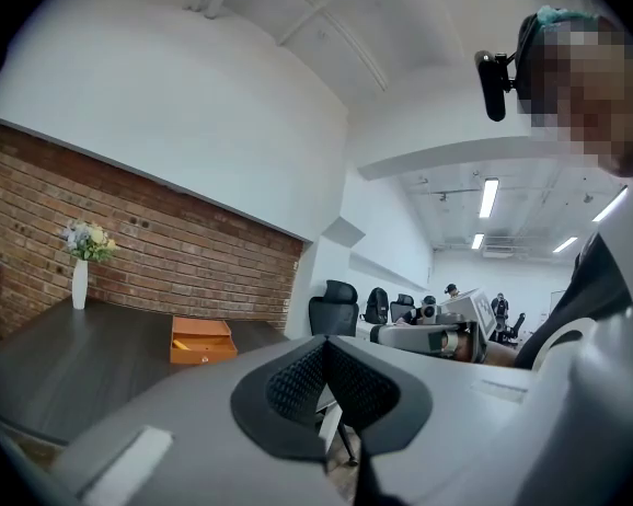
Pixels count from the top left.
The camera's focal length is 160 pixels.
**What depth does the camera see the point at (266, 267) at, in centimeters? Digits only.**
115.9

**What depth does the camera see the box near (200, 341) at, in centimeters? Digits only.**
54.9

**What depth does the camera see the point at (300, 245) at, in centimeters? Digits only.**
136.6

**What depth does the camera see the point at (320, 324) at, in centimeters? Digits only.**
107.8

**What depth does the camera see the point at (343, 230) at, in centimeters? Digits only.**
129.1

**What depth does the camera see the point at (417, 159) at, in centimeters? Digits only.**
105.0

